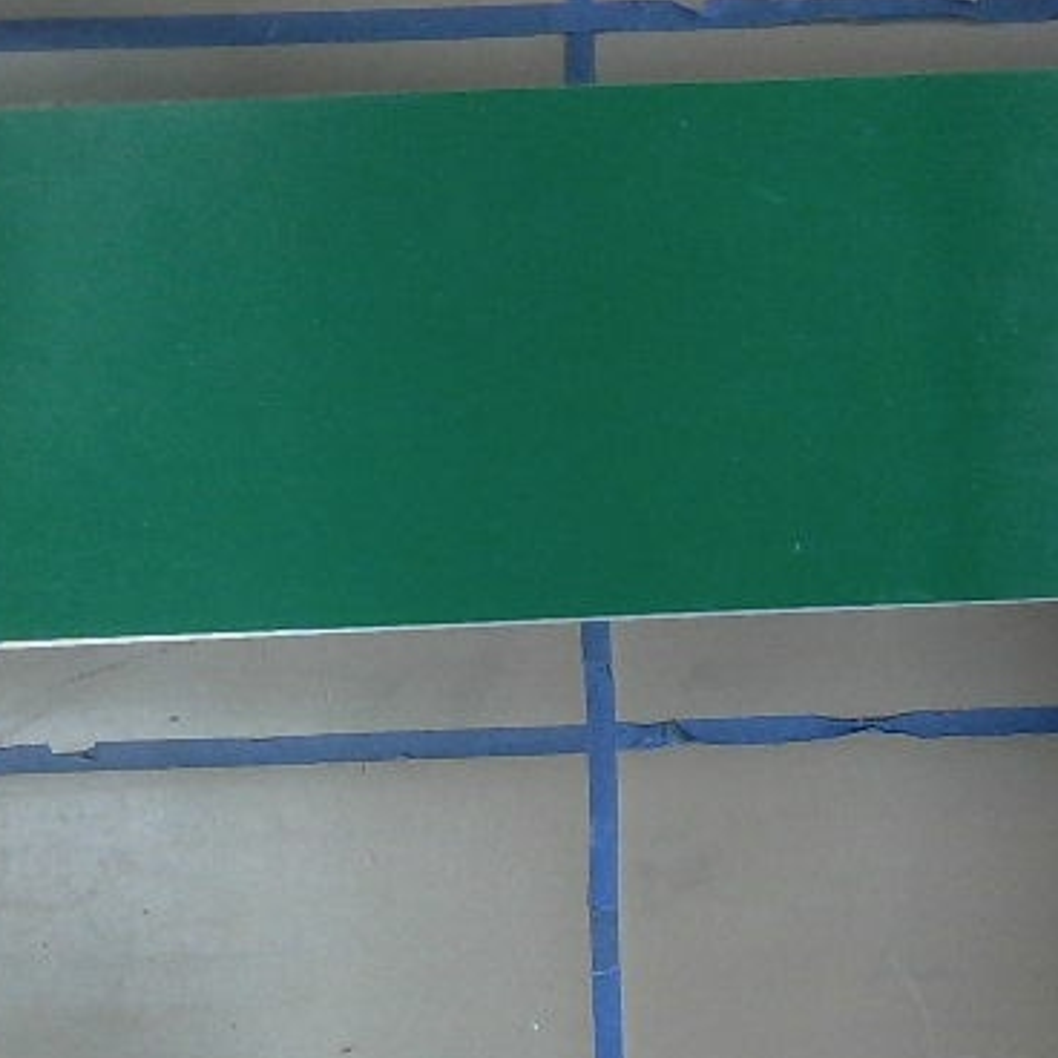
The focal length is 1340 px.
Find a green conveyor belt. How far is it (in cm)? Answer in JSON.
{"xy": [185, 369], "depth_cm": 38.3}
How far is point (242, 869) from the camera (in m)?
0.471
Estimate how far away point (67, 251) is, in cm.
38.0
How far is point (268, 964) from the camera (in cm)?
47.5
